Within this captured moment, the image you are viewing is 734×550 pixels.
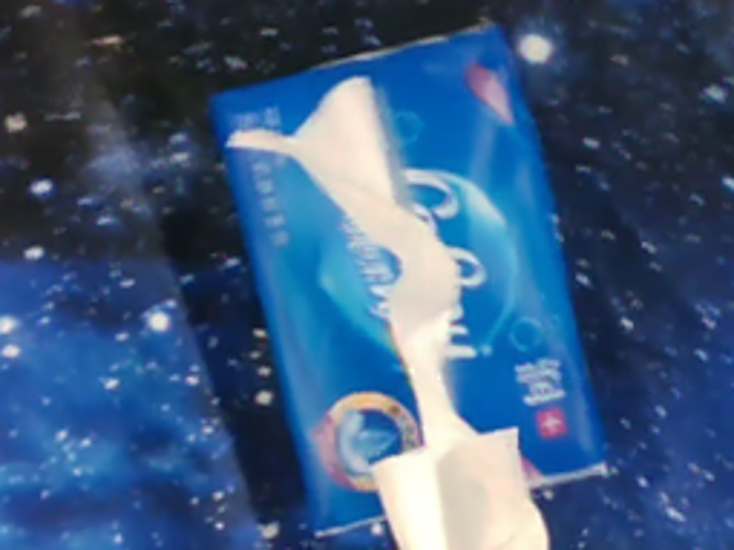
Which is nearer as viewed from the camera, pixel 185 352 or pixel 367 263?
pixel 367 263

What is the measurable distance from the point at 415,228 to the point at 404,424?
61 millimetres

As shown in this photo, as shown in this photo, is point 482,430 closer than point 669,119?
Yes

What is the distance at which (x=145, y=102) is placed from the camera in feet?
1.466

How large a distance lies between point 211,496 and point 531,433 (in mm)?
120

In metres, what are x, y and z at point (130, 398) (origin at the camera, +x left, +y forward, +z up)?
(0.080, 0.448, -0.042)

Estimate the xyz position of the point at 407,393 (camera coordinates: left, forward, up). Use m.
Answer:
(-0.012, 0.394, -0.036)

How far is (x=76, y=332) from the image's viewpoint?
449 mm

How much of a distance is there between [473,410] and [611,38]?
13.9 cm

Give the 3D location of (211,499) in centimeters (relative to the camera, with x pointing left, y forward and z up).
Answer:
(5.3, 44.7, -7.7)

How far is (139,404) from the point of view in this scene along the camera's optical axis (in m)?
0.448

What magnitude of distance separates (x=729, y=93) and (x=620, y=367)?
0.100m

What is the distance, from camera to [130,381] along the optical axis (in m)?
0.448

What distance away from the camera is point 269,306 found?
1.328ft

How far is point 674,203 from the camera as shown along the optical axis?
1.433 feet

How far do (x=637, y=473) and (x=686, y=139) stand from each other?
0.115 meters

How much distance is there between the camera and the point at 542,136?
1.442ft

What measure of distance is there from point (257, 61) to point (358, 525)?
0.159m

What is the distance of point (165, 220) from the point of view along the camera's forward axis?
44.7cm

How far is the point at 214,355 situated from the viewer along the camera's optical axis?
0.446m

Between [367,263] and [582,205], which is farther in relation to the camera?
[582,205]
